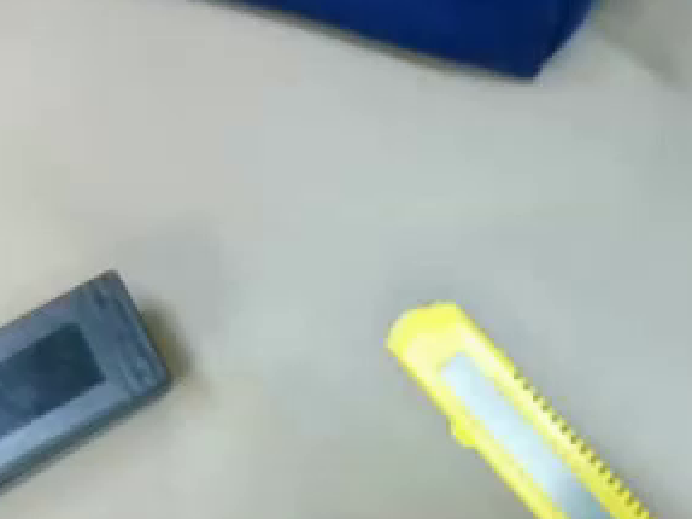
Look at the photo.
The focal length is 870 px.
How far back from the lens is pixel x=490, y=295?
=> 25.1 centimetres.
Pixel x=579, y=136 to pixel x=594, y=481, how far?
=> 10.3 centimetres.
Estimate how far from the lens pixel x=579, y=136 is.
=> 25.8 centimetres.
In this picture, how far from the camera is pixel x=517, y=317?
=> 24.9 centimetres.
